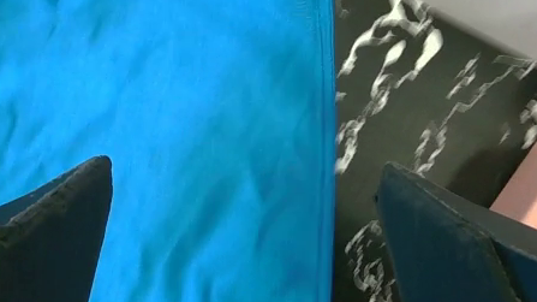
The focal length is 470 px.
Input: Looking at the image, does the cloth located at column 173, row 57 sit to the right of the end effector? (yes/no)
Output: No
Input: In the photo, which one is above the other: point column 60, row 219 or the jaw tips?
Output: The jaw tips
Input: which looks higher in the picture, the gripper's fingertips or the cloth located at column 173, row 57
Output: The cloth located at column 173, row 57
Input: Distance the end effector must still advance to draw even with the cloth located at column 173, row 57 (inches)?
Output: 4.4 inches
